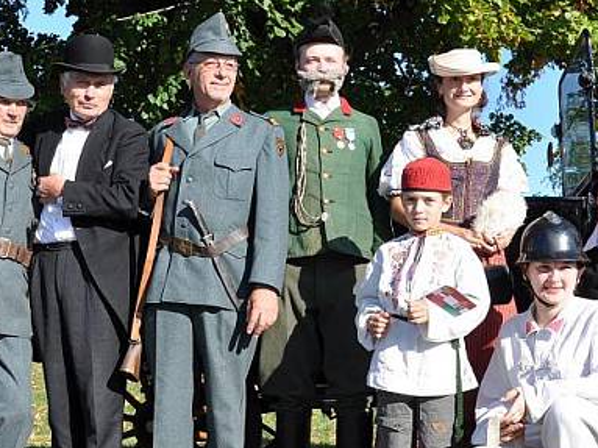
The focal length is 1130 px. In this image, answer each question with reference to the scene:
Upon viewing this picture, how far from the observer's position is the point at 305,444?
5.08 meters

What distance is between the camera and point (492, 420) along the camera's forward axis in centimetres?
449

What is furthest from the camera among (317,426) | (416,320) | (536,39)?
(536,39)

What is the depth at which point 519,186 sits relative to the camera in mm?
4980

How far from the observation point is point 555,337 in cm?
456

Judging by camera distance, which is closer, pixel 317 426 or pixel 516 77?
pixel 317 426

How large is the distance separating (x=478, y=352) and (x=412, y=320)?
0.70 meters

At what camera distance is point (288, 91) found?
37.6 feet

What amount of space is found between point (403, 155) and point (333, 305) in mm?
733

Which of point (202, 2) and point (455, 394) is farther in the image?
point (202, 2)

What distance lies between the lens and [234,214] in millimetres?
4942

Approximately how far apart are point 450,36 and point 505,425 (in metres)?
6.42

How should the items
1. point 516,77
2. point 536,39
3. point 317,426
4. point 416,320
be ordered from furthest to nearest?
point 516,77 > point 536,39 > point 317,426 > point 416,320

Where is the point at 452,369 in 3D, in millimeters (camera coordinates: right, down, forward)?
(626, 594, 4600)

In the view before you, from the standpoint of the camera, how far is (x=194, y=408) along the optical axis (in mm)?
5423

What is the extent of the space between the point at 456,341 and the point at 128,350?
141 cm

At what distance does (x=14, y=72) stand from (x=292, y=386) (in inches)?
73.4

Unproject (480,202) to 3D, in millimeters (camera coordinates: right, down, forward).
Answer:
(799, -96, 4959)

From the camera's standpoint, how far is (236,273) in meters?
4.89

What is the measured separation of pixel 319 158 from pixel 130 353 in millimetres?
1197

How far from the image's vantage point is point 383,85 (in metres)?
11.9

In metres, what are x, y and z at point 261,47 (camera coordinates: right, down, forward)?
(-0.36, -1.72, 10.98)

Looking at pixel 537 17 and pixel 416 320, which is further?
pixel 537 17
